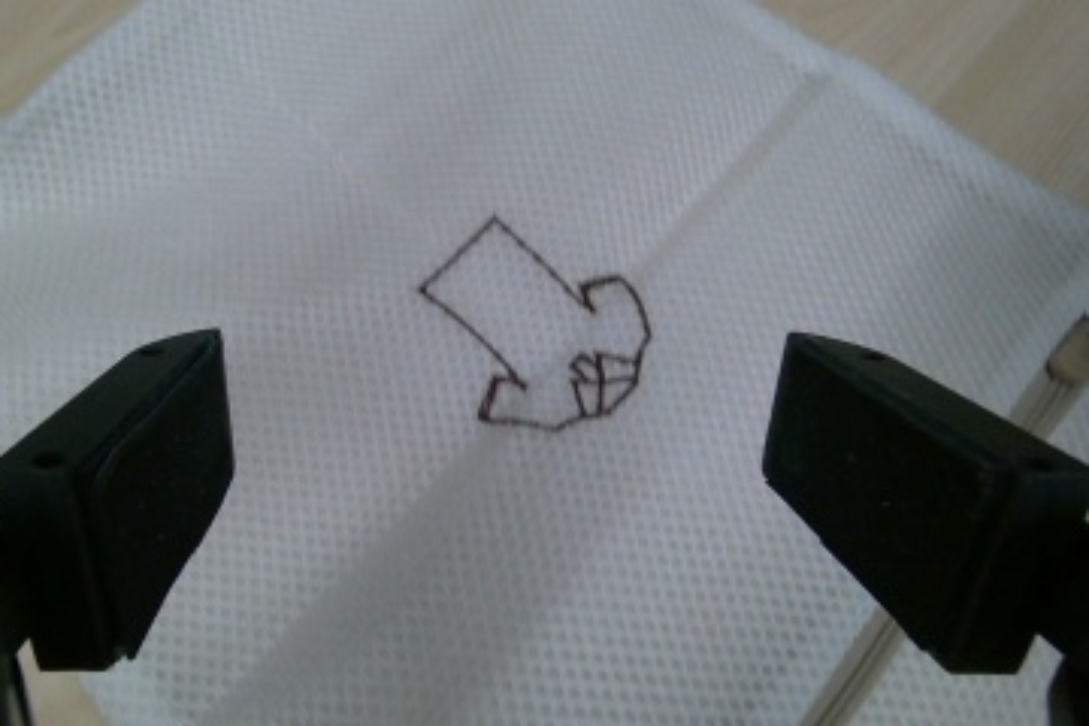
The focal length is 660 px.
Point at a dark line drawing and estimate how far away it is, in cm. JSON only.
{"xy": [494, 258], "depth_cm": 20.9}
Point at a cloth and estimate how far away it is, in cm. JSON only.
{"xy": [503, 213], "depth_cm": 21.4}
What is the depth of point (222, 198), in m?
0.213
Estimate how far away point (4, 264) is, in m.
0.204
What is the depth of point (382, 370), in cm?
19.7
